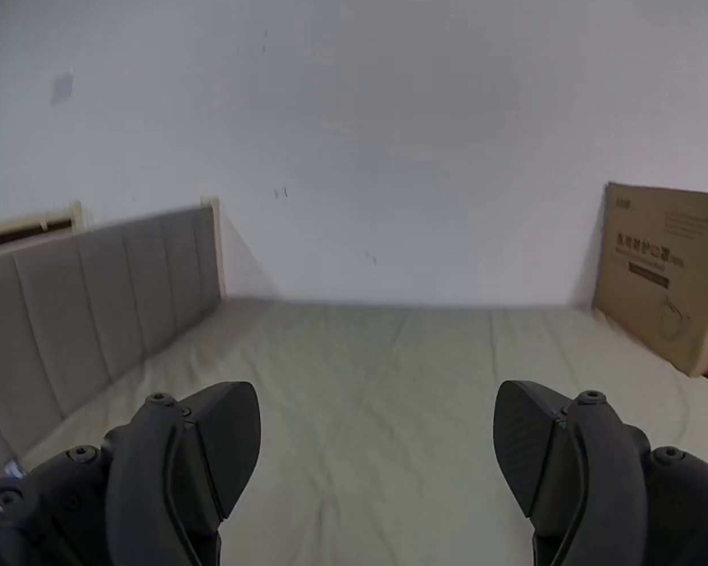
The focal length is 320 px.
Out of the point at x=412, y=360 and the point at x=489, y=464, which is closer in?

point at x=489, y=464

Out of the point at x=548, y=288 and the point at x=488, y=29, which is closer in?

point at x=488, y=29

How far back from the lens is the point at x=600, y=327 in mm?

902

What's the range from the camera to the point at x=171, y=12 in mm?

928

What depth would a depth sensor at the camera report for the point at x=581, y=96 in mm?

871

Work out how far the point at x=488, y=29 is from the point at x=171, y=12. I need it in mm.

1349

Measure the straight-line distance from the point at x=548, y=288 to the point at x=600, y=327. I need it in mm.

276

